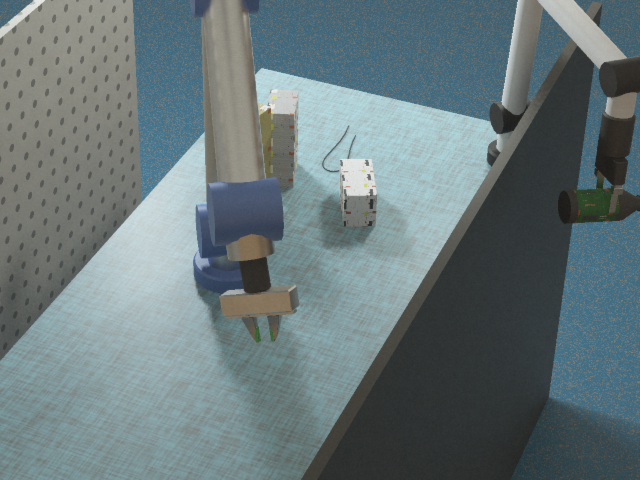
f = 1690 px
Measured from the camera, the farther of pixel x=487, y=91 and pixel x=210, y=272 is pixel x=487, y=91.
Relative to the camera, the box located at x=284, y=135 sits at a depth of 332 cm.
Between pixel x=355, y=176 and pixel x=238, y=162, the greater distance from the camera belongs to pixel x=355, y=176.
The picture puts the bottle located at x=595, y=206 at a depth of 308 cm.
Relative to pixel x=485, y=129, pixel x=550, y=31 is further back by 184 cm.
